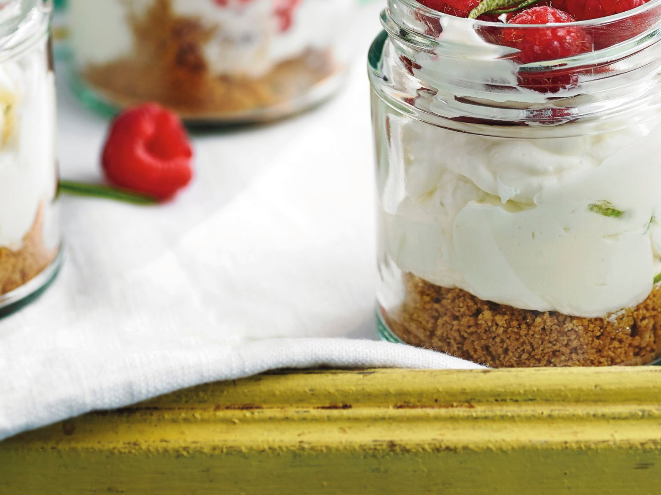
The dessert in jar seen at (x=540, y=145) to the red raspberry seen at (x=148, y=151), how far? Roughly is fine. Reply in plain English.
=> 5 inches
depth of the red raspberry seen at (x=148, y=151)
Roughly is fine. Reply in plain English.
=> Roughly 23 inches from the viewpoint.
How far does the graham cracker crust seen at (x=546, y=329) lie from the point of view of this shot? Roughly is fine. Reply in plain English.
=> Approximately 19 inches.
The dessert in jar seen at (x=540, y=145) is how far from the camera? Roughly is fine. Reply in plain English.
=> 19 inches or so.
How far is the surface at (x=255, y=321) from where the picture was taken? Roughly is fine. Reply in plain English.
=> 21 inches.
Work out how far the surface at (x=443, y=390) is from the camera's viewpoint. Roughly is fine. Reply in plain English.
=> Roughly 19 inches from the viewpoint.
Along the viewing direction, how far away is the surface at (x=434, y=384)? Roughly is fine. Reply in plain English.
=> Looks like 19 inches.
